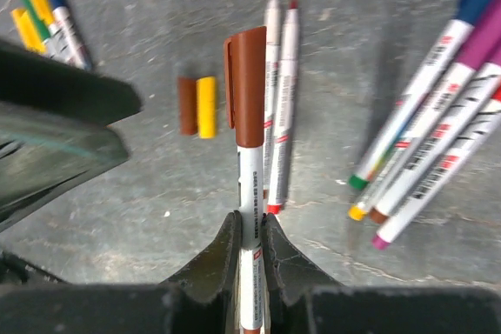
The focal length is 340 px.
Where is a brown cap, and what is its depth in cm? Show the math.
Location: (245, 47)
Edge pixels: (245, 31), (245, 147)
Size in pixels = 147 − 31 = 116 px
Actual size ≈ 3.9 cm
Distance from the camera = focal length × actual size ÷ size in pixels = 340 × 3.9 ÷ 116 = 11.4 cm
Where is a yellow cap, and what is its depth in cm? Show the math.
Location: (207, 83)
Edge pixels: (206, 77), (206, 137)
Size in pixels = 137 − 77 = 60 px
Actual size ≈ 4.1 cm
Distance from the camera = focal length × actual size ÷ size in pixels = 340 × 4.1 ÷ 60 = 23.2 cm
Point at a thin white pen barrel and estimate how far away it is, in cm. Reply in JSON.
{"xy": [457, 31], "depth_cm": 16.3}
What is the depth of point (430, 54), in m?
0.178
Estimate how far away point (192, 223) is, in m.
0.275
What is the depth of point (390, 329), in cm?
3.2
